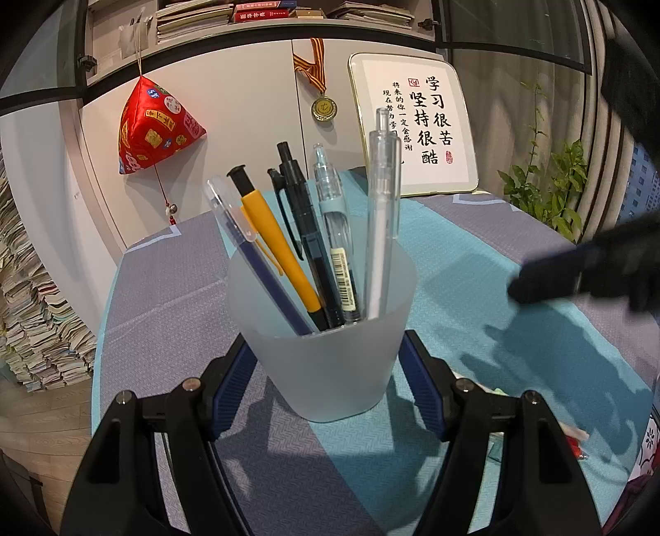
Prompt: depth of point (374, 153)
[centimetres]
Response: Around 9 centimetres

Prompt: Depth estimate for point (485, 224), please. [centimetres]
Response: Around 28 centimetres

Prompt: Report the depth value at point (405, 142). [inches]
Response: Around 13 inches

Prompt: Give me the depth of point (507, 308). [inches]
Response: Around 7 inches

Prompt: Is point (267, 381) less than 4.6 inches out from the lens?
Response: No

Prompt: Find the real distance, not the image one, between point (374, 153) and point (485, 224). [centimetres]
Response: Around 27 centimetres

